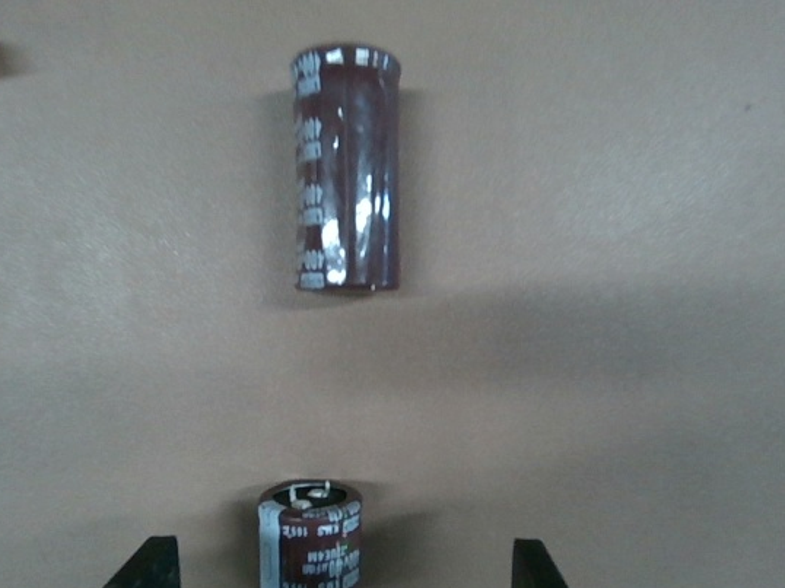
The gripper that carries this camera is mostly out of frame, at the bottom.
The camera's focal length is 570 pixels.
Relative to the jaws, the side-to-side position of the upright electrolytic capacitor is 0.9 centimeters left.
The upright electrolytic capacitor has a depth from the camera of 15.4 centimeters.
